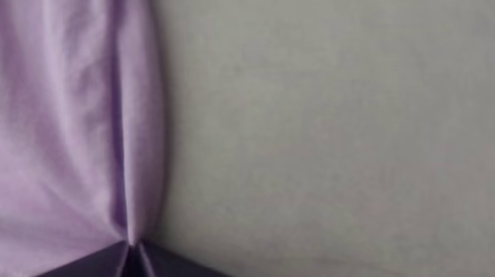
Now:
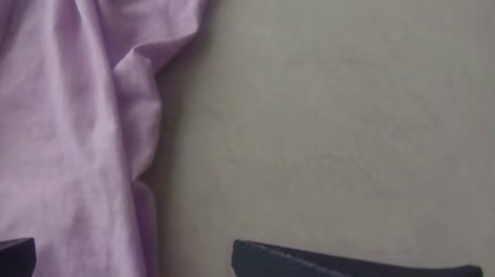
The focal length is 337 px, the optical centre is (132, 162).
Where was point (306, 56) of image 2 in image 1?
[258, 256]
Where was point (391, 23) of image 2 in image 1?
[412, 185]
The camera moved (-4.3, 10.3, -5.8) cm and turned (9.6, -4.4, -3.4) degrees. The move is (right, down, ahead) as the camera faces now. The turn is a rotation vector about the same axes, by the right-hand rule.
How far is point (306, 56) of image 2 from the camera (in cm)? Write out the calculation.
In image 1: (258, 256)
Lens distortion: too large to triangulate
Depth by eye ≈ 14.9 cm
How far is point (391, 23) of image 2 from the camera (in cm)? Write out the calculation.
In image 1: (412, 185)
Lens distortion: too large to triangulate
Depth by eye ≈ 13.2 cm
